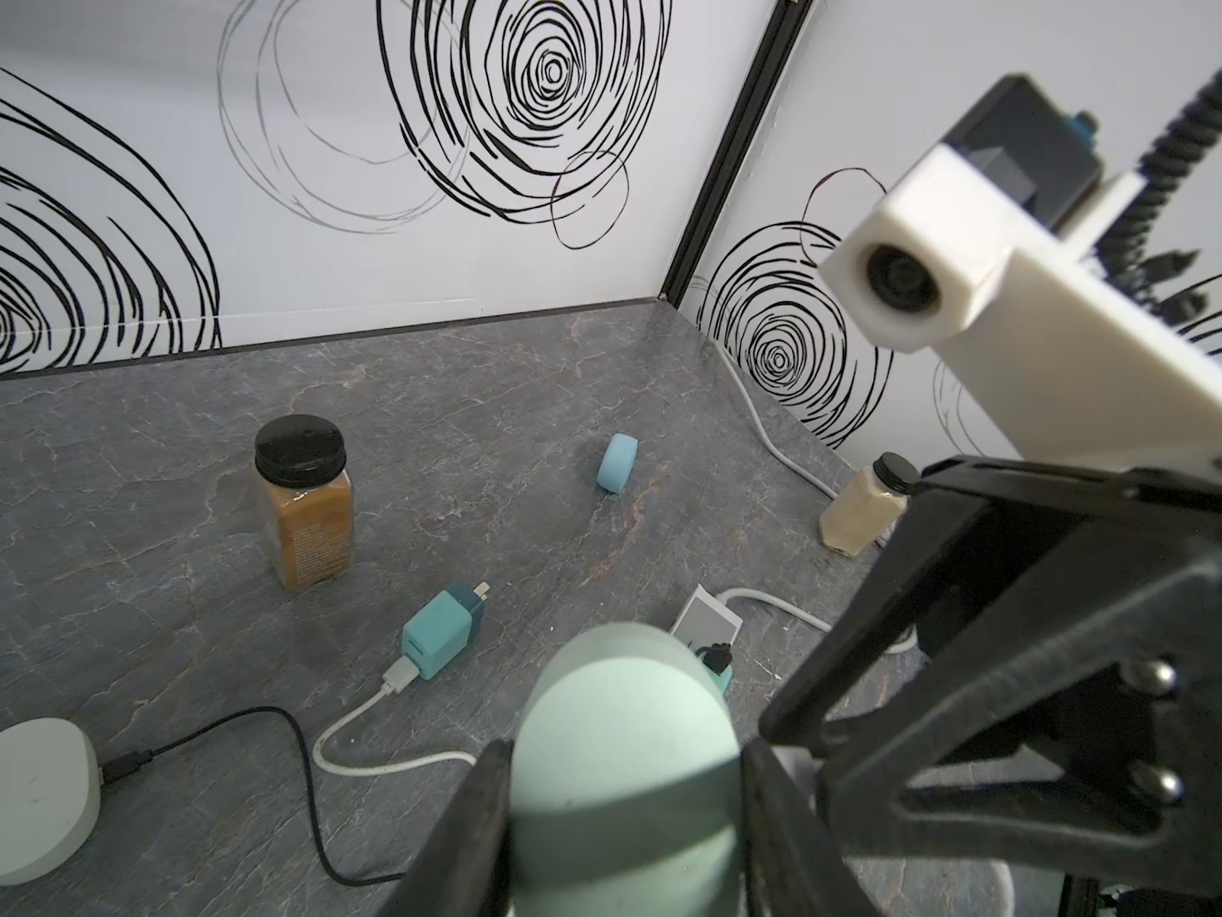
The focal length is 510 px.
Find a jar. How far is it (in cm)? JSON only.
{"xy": [304, 488], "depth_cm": 28.3}
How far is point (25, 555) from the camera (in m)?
0.295
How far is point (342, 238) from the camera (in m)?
0.490
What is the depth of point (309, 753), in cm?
28.0
